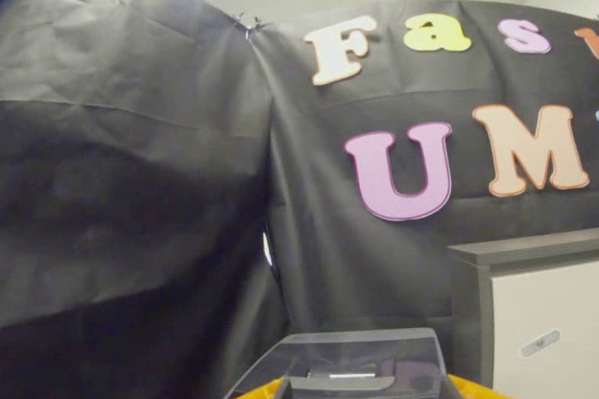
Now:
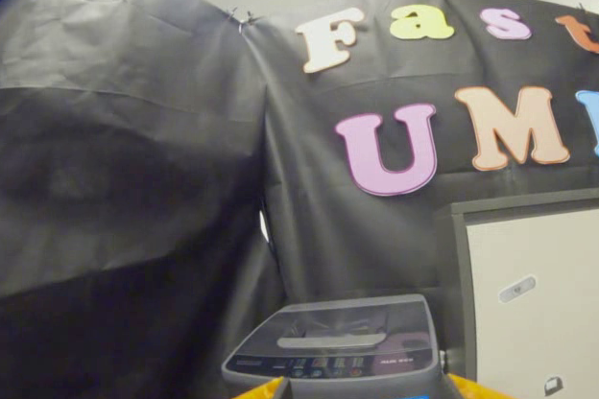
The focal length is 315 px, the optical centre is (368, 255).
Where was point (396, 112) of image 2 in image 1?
[410, 131]
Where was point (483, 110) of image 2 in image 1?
[501, 130]
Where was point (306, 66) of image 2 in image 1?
[315, 78]
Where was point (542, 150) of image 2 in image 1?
[562, 174]
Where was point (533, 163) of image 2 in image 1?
[551, 188]
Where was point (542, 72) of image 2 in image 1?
[562, 89]
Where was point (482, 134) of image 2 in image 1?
[500, 157]
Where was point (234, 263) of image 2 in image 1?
[235, 290]
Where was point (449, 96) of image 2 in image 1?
[466, 114]
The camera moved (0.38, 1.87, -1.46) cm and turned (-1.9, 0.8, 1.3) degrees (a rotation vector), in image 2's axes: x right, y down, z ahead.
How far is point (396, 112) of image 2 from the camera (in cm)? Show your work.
Match in image 1: (410, 131)
Lens distortion: too large to triangulate
Estimated depth ≈ 26.5 cm
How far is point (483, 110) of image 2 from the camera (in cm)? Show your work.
Match in image 1: (501, 130)
Lens distortion: too large to triangulate
Estimated depth ≈ 25.2 cm
